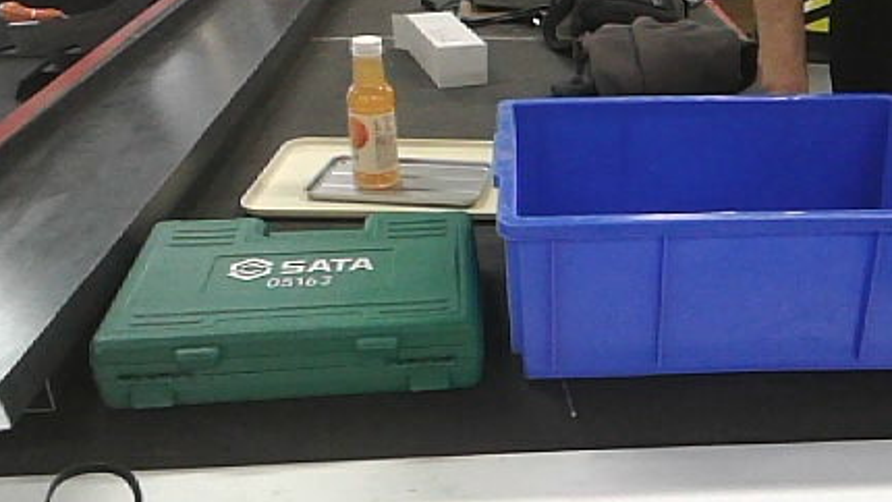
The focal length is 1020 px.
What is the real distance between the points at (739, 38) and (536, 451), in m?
0.946
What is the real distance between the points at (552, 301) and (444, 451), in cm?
16.9
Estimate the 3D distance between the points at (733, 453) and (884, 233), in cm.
24.0
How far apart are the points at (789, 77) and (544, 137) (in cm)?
35.8
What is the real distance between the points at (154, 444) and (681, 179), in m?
0.655
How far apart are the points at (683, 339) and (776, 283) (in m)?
0.101
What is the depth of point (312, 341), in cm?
92.1
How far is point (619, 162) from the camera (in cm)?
121.3
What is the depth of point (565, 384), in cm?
96.2
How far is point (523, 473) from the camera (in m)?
0.915
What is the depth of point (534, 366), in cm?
96.4
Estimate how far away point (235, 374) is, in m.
0.921
